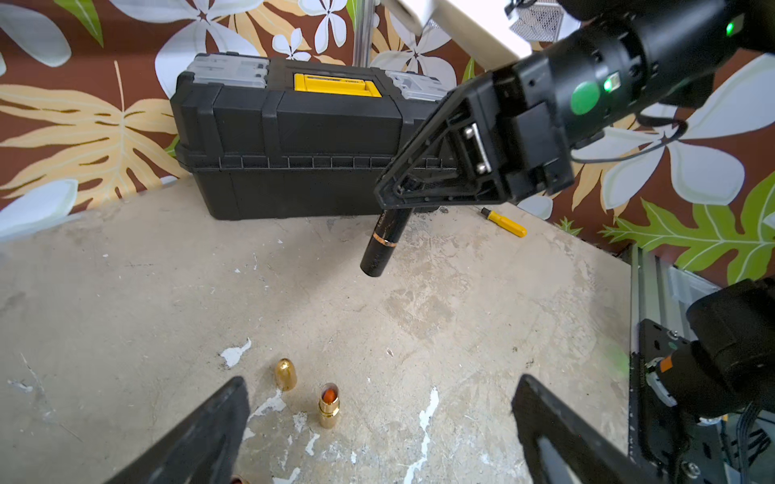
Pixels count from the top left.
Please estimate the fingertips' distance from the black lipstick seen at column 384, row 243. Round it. 12 cm
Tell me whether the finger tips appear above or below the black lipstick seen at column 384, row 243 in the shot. below
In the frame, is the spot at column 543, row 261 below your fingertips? no
